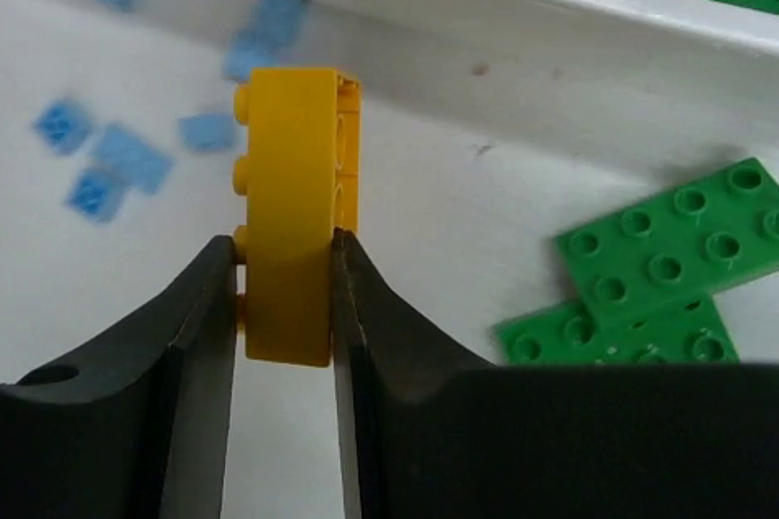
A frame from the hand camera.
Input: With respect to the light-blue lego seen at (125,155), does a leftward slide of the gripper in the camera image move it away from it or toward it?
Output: toward it
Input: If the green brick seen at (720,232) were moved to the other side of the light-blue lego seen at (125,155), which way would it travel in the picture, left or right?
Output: left
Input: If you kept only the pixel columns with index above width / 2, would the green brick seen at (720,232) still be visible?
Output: yes
